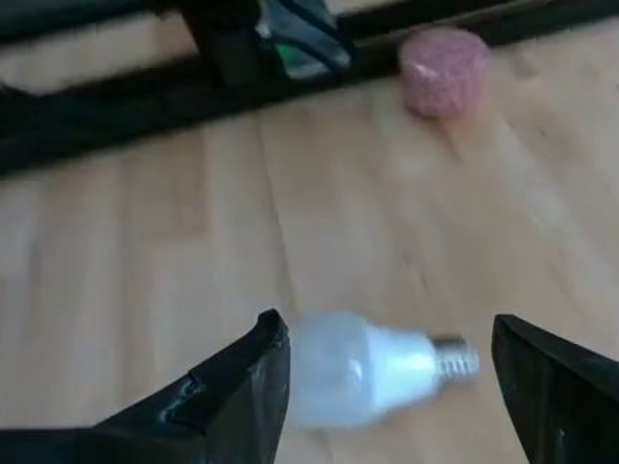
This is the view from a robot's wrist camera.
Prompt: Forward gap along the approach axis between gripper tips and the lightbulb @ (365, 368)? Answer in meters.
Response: 0.074 m

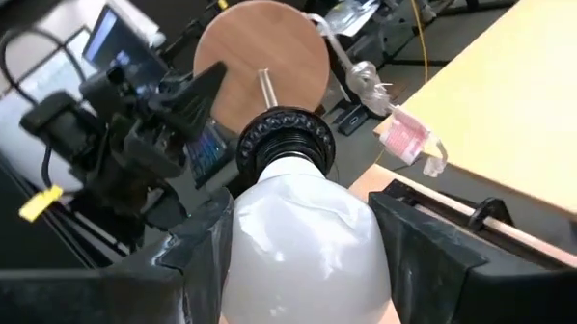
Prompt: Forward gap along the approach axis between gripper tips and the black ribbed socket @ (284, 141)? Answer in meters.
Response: 0.044 m

